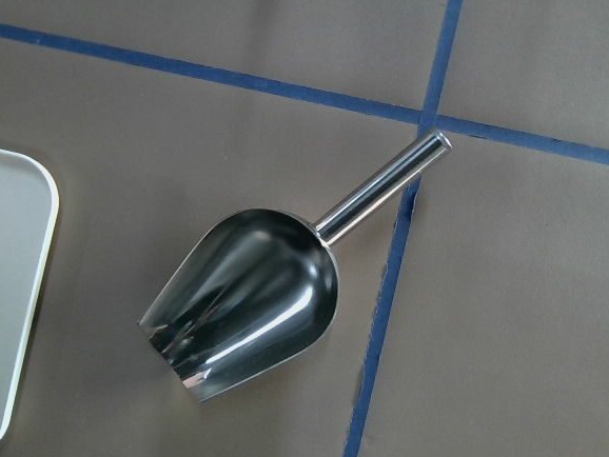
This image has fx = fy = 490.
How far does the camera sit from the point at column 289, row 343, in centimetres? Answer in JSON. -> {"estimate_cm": 31.6}
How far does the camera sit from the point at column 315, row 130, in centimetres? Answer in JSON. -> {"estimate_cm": 34.6}
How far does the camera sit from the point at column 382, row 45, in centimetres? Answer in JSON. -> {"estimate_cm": 34.3}
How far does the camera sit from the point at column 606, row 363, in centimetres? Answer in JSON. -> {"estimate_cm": 32.9}
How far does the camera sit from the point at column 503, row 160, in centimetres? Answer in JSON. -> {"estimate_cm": 33.5}
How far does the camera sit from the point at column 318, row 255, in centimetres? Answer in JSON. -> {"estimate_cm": 30.2}
